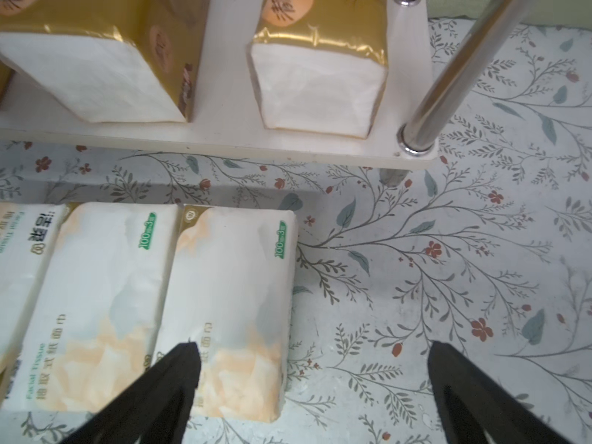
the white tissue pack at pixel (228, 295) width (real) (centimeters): 8.8
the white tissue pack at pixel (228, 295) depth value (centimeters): 17.4
